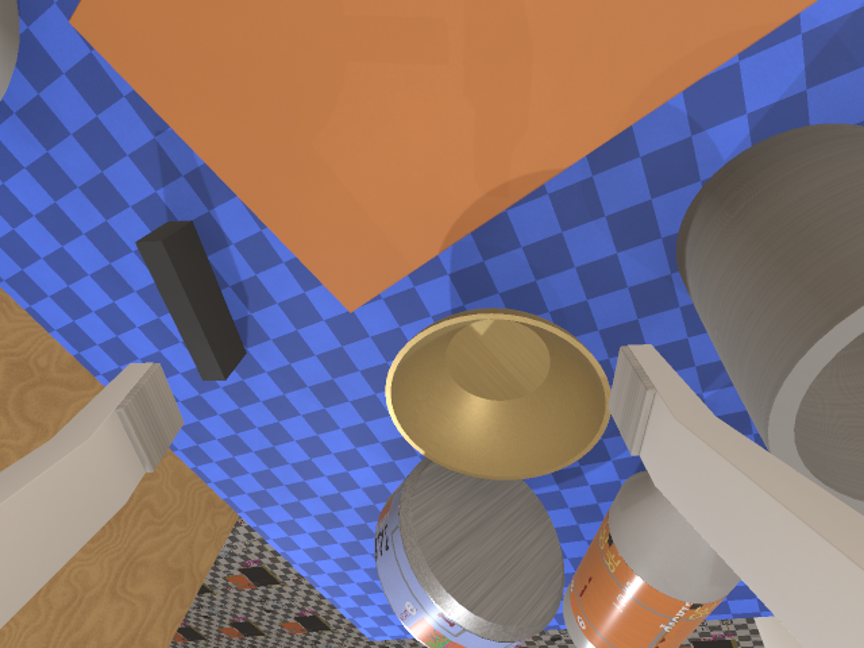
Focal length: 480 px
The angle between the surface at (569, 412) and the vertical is 35°.
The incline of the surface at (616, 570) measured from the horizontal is 59°.
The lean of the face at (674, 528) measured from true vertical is 41°.
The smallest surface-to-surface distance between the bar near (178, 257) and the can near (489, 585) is 9 centimetres.
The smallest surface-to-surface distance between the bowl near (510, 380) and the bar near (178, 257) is 8 centimetres.
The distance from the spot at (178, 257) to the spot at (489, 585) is 18 centimetres.
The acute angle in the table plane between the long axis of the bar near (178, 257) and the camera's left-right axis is 83°.
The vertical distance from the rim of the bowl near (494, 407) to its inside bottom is 3 centimetres.
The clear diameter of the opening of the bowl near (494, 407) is 8 centimetres.
